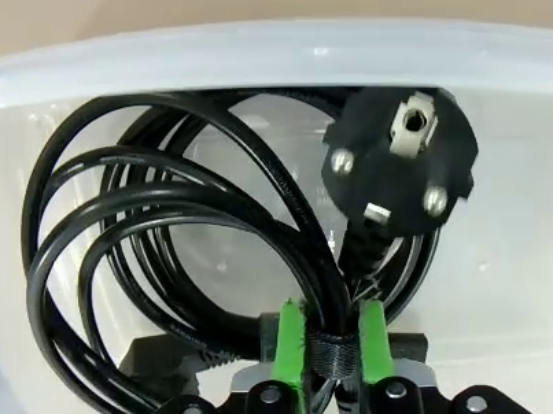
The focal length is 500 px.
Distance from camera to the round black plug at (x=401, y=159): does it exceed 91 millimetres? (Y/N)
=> Y
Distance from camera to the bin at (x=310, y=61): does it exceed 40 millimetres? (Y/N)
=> Y
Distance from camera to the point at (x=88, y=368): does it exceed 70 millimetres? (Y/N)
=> Y
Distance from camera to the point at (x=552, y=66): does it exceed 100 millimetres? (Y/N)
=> N
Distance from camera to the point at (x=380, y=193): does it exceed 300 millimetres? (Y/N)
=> N
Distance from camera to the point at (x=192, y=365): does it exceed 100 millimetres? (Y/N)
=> Y
